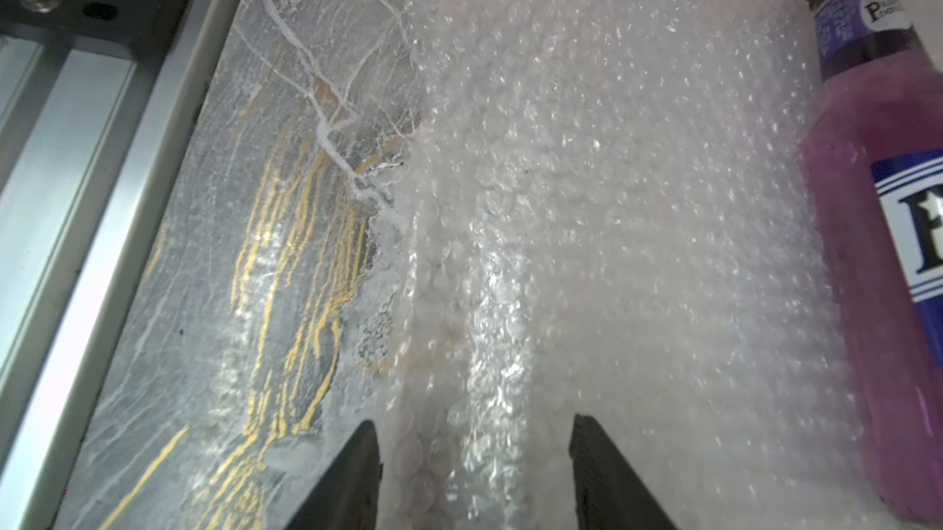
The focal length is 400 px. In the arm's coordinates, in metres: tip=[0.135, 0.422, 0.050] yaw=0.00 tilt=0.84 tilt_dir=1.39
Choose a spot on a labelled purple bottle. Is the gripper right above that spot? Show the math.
Labelled purple bottle: pixel (895, 191)
Spot straight below the gripper: (462, 425)
Offset right in the image ≈ 0.142 m
Offset up in the image ≈ 0.070 m
Image right, in the arm's axes = (cos(yaw), sin(yaw)) = (cos(0.00), sin(0.00)) = (1.000, 0.000)
Image up, in the arm's axes = (-sin(yaw), cos(yaw)) = (0.000, 1.000)
Move = offset right · image right + offset up · image up = 0.142 · (1.000, 0.000) + 0.070 · (0.000, 1.000) = (0.142, 0.070) m
Target = tip + move = (0.135, 0.422) + (0.142, 0.070) = (0.277, 0.492) m
Length of the move = √(0.142² + 0.070²) = 0.158 m
Lined up (within 0.02 m)? 0.158 ≥ 0.02, so no
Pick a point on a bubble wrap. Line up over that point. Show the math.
Bubble wrap: pixel (617, 288)
Spot straight below the gripper: (462, 425)
Offset right in the image ≈ 0.057 m
Offset up in the image ≈ 0.043 m
Image right, in the arm's axes = (cos(yaw), sin(yaw)) = (cos(0.00), sin(0.00)) = (1.000, 0.000)
Image up, in the arm's axes = (-sin(yaw), cos(yaw)) = (0.000, 1.000)
Move = offset right · image right + offset up · image up = 0.057 · (1.000, 0.000) + 0.043 · (0.000, 1.000) = (0.057, 0.043) m
Target = tip + move = (0.135, 0.422) + (0.057, 0.043) = (0.192, 0.465) m
Length of the move = √(0.057² + 0.043²) = 0.071 m
Already lined up (within 0.02 m)? 0.071 ≥ 0.02, so no
